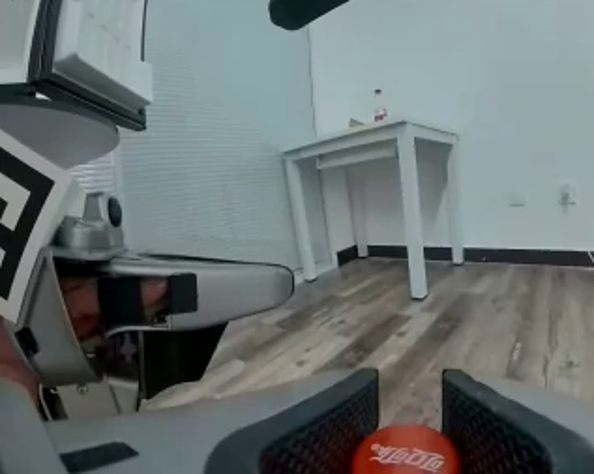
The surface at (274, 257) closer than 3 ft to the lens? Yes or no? No
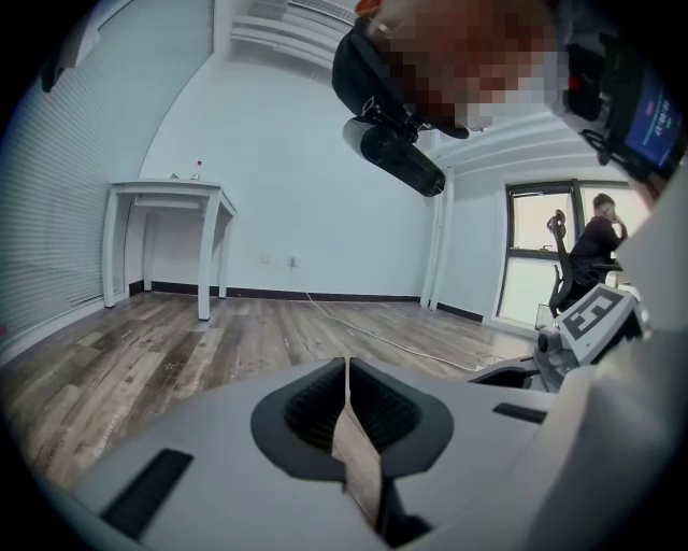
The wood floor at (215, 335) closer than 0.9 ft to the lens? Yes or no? No
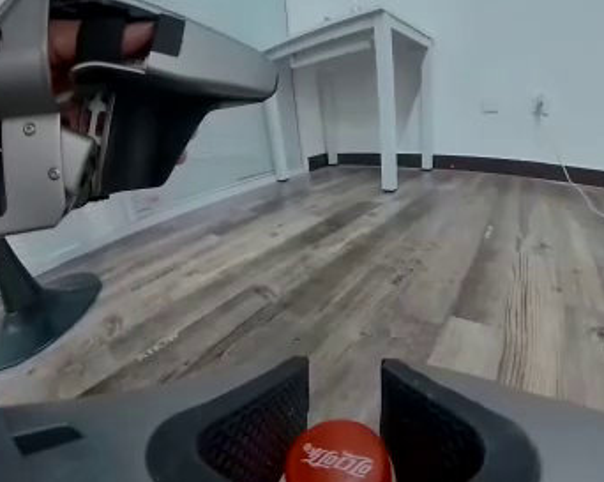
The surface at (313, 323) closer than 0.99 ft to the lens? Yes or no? No
